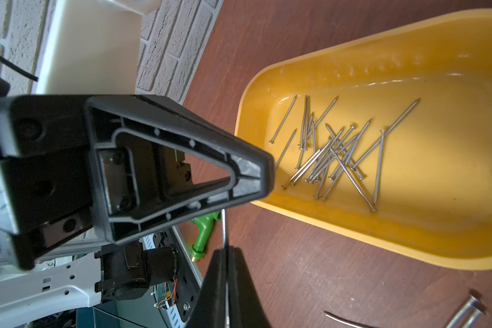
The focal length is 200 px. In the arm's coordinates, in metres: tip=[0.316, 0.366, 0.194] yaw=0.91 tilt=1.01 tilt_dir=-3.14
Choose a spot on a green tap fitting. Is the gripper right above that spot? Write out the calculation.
Green tap fitting: at (195, 251)
Going straight down, the gripper lands at: (345, 230)
Gap right in the image ~ -0.244 m
Gap up in the image ~ -0.051 m
Image right, in the arm's axes = (cos(yaw), sin(yaw)) = (cos(0.91), sin(0.91)) = (0.614, 0.790)
Image up, in the arm's axes = (-sin(yaw), cos(yaw)) = (-0.790, 0.614)
Move = gap right * image right + gap up * image up = -0.244 * (0.614, 0.790) + (-0.051) * (-0.790, 0.614) = (-0.110, -0.224) m
Target = tip + move = (0.316, 0.366) + (-0.110, -0.224) = (0.206, 0.142) m
Distance to move = sqrt((-0.110)**2 + (-0.224)**2) = 0.250 m
Lined up (within 0.02 m)? 0.250 >= 0.02, so no
